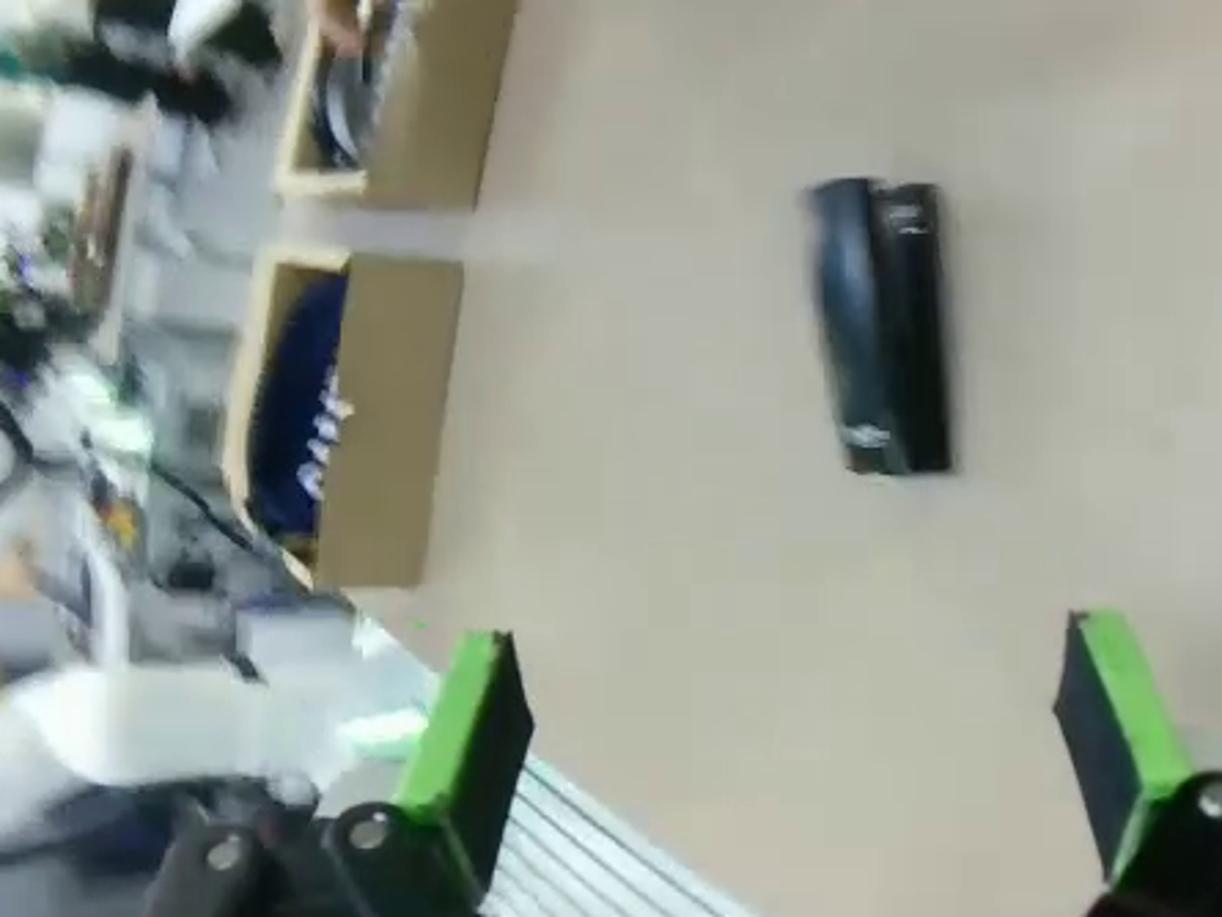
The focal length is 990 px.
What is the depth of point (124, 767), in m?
0.680
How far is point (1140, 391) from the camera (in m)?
0.331
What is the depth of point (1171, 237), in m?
0.325
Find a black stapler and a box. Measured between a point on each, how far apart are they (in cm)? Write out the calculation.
Black stapler: at (880, 262), depth ≈ 36.8 cm
Box: at (446, 61), depth ≈ 64.5 cm
Gap across the image ≈ 31.2 cm
Depth gap = 64.5 - 36.8 = 27.7 cm
Straight-line distance = √(gap across the image² + depth gap²) = √(31.2² + 27.7²) = 41.7 cm
